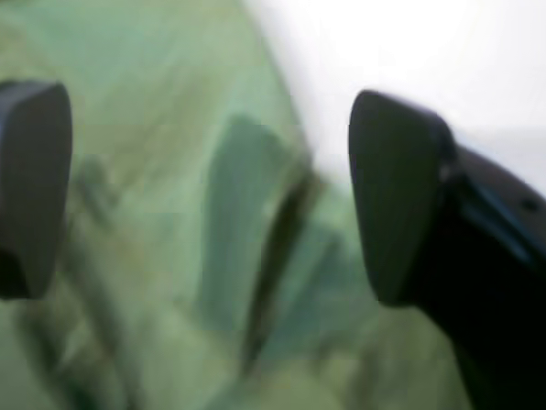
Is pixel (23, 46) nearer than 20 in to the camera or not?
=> Yes
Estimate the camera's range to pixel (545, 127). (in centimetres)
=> Somewhere near 17.6 cm.
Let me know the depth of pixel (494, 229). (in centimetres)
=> It's roughly 7.0 cm from the lens.
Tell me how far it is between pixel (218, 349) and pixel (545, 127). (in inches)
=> I'd say 5.9 in.
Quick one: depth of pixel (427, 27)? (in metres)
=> 0.177 m or so.
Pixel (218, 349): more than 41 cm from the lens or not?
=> No
